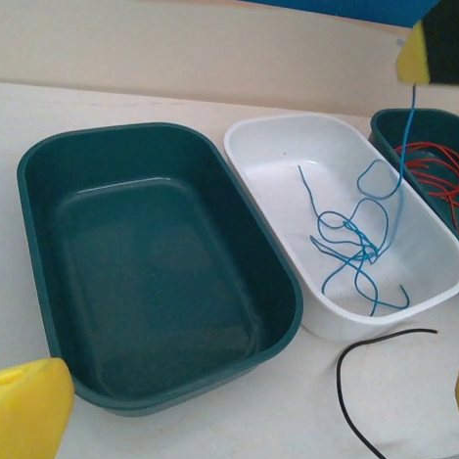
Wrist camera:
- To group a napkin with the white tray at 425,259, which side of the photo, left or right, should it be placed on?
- Right.
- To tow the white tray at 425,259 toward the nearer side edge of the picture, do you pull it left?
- No.
